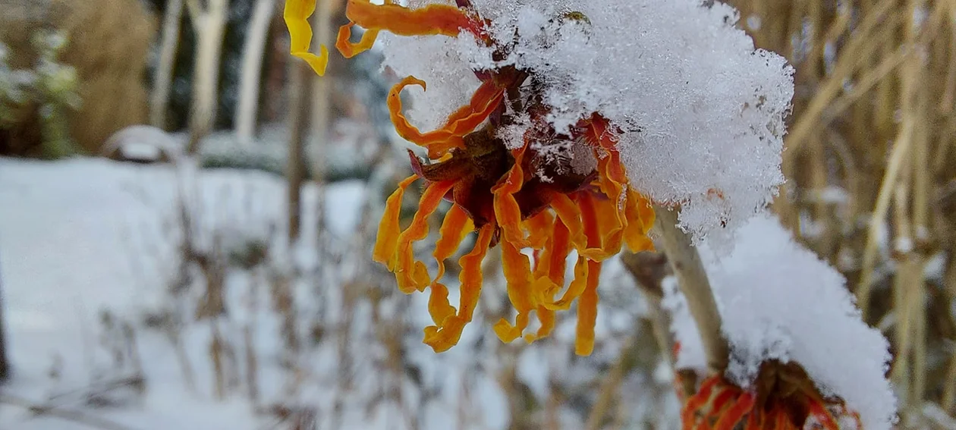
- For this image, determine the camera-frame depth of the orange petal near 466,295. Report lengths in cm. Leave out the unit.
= 7.2
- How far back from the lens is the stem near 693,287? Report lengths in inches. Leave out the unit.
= 3.3
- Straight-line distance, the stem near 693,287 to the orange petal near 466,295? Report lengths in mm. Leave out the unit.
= 30
